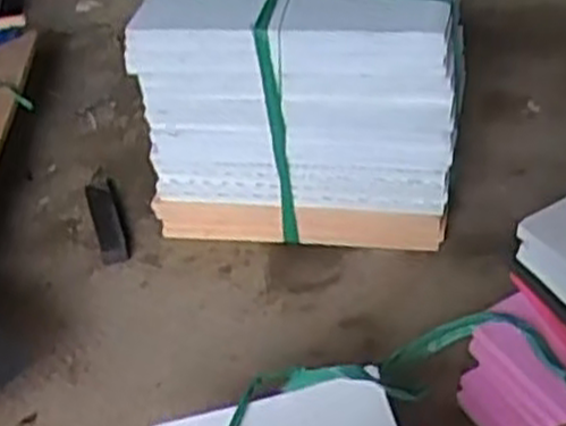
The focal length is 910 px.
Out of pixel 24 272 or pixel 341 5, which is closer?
pixel 341 5

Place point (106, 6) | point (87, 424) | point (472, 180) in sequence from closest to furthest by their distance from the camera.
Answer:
1. point (87, 424)
2. point (472, 180)
3. point (106, 6)

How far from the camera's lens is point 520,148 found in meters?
1.006

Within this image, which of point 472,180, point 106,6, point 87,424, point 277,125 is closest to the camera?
point 87,424

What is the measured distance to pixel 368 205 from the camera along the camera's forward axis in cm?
87.6

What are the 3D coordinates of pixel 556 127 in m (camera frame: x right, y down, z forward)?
(0.316, -0.098, 1.047)

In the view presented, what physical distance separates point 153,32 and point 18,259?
28.5 centimetres

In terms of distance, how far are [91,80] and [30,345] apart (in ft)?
1.697

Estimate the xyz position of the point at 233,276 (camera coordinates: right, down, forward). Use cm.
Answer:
(-4.9, 6.2, 89.1)

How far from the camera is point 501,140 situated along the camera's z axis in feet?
3.351

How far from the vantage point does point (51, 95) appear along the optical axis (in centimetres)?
117.6

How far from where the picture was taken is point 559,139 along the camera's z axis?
103.4 centimetres

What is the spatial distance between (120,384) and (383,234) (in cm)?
29.1

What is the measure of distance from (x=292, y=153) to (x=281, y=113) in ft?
0.141

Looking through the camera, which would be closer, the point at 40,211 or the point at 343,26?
the point at 343,26

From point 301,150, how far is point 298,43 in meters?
0.110

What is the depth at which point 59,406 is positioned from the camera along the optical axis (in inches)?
30.19

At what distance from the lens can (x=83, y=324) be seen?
2.761 feet

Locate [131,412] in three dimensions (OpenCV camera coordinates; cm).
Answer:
(-12.8, 16.8, 76.2)

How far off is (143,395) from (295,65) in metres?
0.317

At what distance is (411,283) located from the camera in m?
0.879

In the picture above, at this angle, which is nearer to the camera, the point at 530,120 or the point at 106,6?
the point at 530,120

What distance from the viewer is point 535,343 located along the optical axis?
26.18 inches
